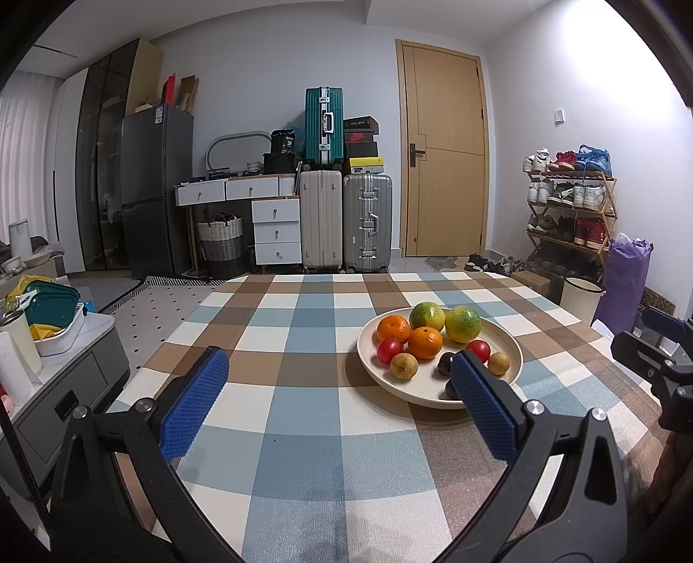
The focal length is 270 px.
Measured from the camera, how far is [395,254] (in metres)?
2.524

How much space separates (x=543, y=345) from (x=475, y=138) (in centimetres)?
264.5

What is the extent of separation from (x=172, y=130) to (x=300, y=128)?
3.556ft

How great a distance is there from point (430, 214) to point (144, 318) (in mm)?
2510

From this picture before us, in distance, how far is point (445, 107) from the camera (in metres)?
2.111

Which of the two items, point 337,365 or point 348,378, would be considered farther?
point 337,365

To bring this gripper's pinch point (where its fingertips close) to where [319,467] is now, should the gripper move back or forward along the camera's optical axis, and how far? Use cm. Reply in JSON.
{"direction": "forward", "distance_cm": 3.4}

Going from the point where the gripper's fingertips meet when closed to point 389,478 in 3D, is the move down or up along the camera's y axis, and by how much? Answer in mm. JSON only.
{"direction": "down", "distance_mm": 120}

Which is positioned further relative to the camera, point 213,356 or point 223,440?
point 223,440

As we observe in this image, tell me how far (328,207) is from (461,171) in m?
1.478

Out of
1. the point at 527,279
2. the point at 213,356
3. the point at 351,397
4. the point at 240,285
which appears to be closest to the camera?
the point at 213,356

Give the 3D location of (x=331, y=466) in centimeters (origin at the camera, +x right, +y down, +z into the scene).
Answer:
(-0.6, 15.0, 16.5)

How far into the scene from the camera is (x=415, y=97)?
81.70 inches

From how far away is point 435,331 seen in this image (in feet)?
0.971

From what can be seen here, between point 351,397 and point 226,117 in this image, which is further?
point 226,117

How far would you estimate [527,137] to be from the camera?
5.567 feet

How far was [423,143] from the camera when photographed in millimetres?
2222

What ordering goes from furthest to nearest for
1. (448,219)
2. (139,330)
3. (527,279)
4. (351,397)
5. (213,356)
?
(448,219), (527,279), (139,330), (351,397), (213,356)

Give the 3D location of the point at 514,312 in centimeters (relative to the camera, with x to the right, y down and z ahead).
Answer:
(31.9, 7.5, 40.5)

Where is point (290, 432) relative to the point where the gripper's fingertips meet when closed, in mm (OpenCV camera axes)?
(-42, 105, 67)

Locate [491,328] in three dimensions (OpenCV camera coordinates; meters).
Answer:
(0.208, 0.079, 0.316)

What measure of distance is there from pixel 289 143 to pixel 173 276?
4.600ft

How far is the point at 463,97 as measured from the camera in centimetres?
207.7

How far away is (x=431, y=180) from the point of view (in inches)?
92.13

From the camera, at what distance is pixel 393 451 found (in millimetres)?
178

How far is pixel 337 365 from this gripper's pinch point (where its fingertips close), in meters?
0.183

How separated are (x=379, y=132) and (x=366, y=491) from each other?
250.2 cm
